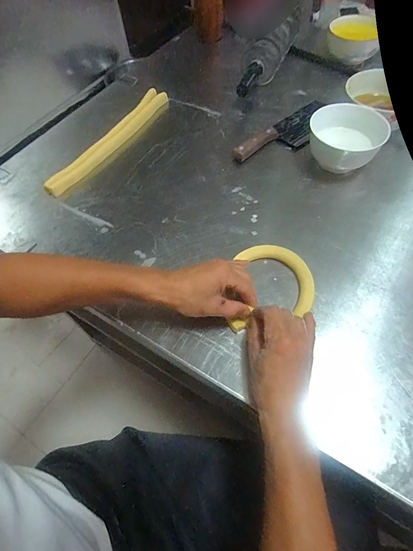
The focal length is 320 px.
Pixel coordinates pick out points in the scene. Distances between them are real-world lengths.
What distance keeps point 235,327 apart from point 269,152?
42.7 cm

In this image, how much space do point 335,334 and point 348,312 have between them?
43 millimetres

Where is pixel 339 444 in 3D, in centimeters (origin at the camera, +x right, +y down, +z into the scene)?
(16.1, 20.5, 38.2)

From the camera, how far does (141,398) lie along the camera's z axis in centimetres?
117.2

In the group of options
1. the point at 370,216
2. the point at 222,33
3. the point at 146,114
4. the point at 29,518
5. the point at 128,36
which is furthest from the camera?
the point at 128,36

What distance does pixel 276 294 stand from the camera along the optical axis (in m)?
0.499

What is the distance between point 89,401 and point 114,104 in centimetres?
102.0

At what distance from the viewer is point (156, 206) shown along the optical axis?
611 mm

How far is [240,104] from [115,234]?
50.8cm

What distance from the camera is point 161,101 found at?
31.25 inches

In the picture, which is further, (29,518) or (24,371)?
(24,371)

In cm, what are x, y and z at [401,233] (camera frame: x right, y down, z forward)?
(34.3, -7.4, 55.3)

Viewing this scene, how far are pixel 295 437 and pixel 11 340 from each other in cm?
141.4

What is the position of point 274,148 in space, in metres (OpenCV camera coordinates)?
(0.151, -0.282, 0.699)

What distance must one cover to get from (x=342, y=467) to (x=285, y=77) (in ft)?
2.979

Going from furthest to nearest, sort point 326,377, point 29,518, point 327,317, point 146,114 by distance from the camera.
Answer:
1. point 146,114
2. point 327,317
3. point 326,377
4. point 29,518

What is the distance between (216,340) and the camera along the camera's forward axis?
0.453m

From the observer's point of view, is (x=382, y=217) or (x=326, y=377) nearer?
(x=326, y=377)

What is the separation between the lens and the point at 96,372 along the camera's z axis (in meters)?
1.277

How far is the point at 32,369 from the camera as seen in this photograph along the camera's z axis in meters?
1.294

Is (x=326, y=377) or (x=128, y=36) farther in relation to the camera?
(x=128, y=36)

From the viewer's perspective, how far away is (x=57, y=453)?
1.713 ft

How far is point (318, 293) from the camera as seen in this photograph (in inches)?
19.47
